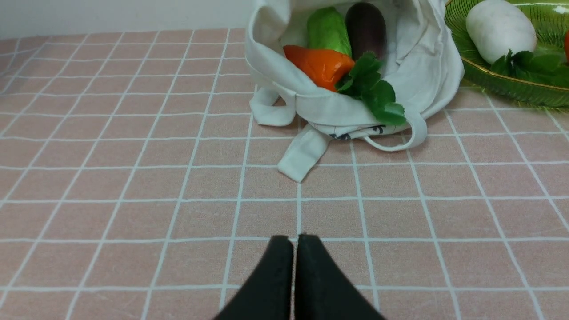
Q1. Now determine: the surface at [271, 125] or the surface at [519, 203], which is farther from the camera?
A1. surface at [271, 125]

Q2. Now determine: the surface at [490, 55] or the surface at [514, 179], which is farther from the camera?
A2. surface at [490, 55]

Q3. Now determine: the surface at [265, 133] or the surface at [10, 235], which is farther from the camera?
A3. surface at [265, 133]

